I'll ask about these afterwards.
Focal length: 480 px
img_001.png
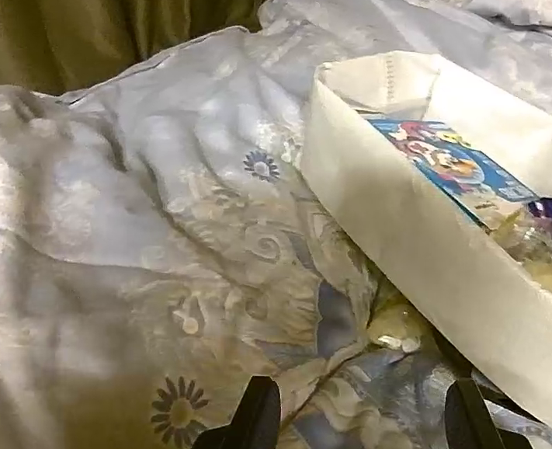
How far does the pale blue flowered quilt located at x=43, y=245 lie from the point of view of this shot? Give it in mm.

roughly 169 millimetres

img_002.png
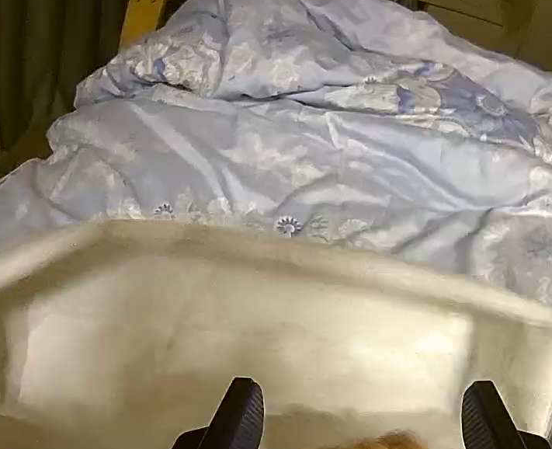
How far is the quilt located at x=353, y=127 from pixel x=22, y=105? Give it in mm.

roughly 1294 millimetres

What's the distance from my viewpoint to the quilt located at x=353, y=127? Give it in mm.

roughly 565 millimetres

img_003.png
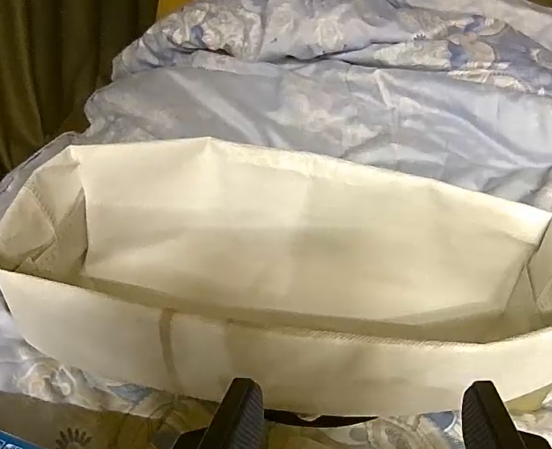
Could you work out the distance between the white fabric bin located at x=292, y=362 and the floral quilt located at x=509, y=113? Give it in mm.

roughly 396 millimetres

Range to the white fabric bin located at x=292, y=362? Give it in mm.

roughly 202 millimetres

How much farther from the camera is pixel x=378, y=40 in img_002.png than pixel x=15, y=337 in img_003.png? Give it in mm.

392 millimetres

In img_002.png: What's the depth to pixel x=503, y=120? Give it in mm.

roughly 548 millimetres

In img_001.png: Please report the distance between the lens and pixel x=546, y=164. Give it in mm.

roughly 262 millimetres

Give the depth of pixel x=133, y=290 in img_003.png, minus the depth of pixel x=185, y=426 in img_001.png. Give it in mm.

140 millimetres

